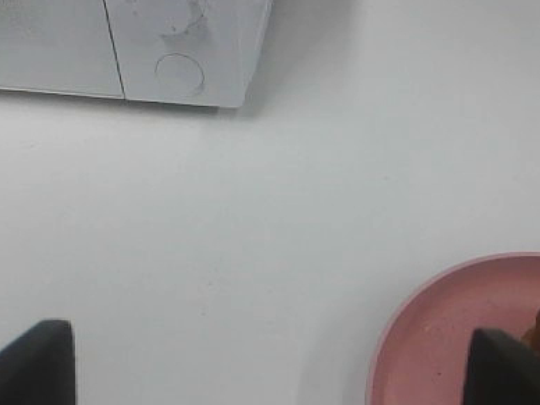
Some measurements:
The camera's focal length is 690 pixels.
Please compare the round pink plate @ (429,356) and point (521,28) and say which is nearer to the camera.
The round pink plate @ (429,356)
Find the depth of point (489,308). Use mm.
Around 396 millimetres
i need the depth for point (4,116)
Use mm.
Around 547 millimetres
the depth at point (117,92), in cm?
Around 52.8 centimetres
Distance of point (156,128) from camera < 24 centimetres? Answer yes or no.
No
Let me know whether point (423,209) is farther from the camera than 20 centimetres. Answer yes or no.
Yes
